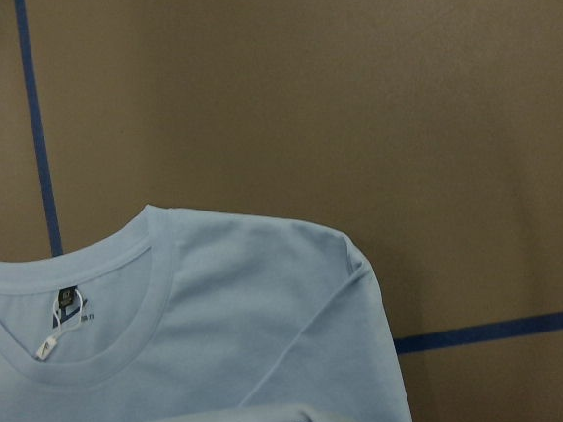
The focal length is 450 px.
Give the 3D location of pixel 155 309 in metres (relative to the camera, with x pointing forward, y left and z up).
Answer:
(0.324, 0.090, -0.070)

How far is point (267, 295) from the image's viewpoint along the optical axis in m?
0.30

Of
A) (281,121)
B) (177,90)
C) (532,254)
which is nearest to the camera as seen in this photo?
(532,254)

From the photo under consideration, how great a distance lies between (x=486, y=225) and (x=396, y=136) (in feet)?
0.25

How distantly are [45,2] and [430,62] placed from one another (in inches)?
12.01

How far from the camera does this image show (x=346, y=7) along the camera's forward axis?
30.1cm

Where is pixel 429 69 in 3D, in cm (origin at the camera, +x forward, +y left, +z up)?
(28.6, -9.4, 9.0)

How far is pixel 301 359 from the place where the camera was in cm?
29.2

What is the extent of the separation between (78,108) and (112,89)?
33mm

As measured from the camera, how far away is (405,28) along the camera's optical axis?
0.29 metres

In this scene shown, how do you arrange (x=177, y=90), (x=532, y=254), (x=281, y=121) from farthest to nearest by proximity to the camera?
(x=177, y=90)
(x=281, y=121)
(x=532, y=254)

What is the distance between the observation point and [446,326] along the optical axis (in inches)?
10.90

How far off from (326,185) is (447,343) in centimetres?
12.3

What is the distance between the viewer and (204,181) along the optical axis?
0.32 meters

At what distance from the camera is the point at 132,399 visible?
0.33 metres

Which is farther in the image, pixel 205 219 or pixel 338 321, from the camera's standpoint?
pixel 205 219

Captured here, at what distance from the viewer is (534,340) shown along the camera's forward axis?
0.26 m

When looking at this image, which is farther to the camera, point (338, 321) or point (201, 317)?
point (201, 317)

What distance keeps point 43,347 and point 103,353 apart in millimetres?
53

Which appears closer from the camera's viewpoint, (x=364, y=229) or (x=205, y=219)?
(x=364, y=229)

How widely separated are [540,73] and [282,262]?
19.5cm

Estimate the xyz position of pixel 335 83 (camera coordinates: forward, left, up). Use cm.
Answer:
(30.1, -3.6, 8.5)

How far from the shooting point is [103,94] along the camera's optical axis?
0.35 metres
